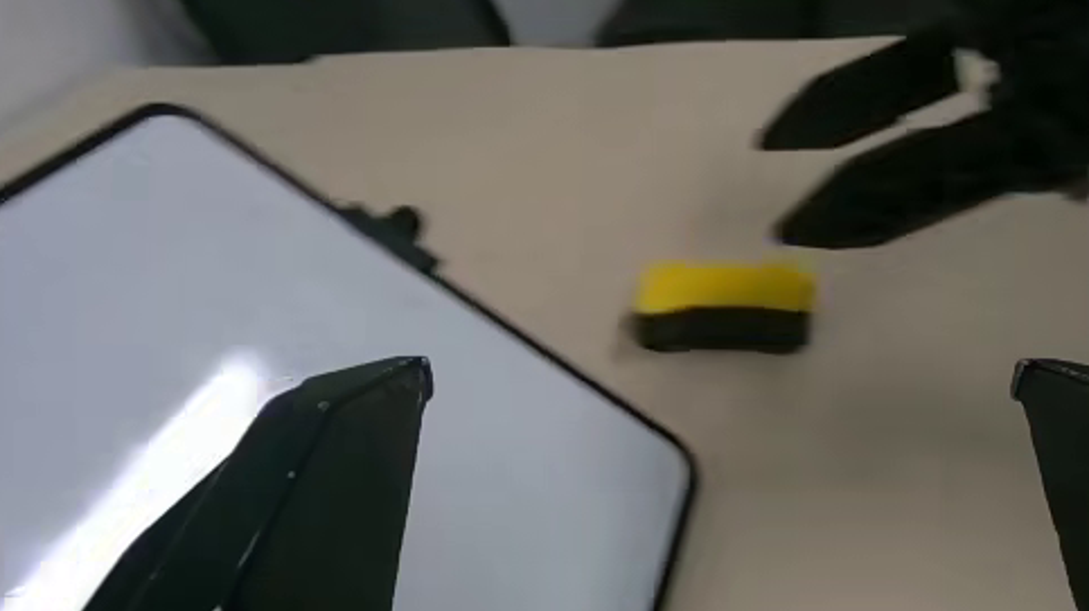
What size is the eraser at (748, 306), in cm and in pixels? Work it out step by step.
Physical size ≈ 7.3 cm
Edges: (634, 304), (812, 308)
Apparent size = √((812 − 634)² + (308 − 304)²) = 178 px
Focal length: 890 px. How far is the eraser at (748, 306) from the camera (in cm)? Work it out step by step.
Distance = focal length × physical size / apparent size = 890 × 7.3 / 178 = 36.5 cm
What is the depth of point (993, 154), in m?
0.26
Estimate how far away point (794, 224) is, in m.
0.30
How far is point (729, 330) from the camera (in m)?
0.37
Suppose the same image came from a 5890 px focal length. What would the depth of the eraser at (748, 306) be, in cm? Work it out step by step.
Distance = focal length × physical size / apparent size = 5890 × 7.3 / 178 = 241.6 cm
